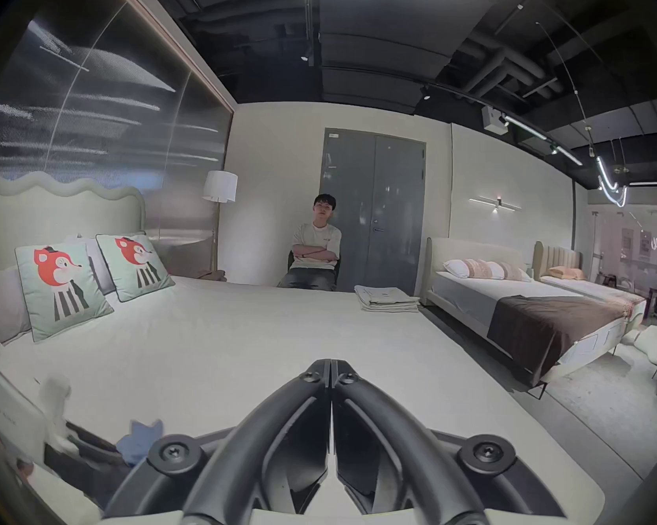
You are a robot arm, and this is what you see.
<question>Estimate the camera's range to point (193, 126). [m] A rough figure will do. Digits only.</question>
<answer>1.9</answer>
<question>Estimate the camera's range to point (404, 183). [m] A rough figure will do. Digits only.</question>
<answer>2.8</answer>
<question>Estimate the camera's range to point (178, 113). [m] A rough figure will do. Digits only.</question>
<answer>1.5</answer>
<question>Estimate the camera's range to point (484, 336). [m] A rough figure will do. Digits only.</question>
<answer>1.5</answer>
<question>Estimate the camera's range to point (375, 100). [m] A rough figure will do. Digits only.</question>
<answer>2.5</answer>
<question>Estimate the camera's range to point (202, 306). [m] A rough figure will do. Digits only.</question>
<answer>0.9</answer>
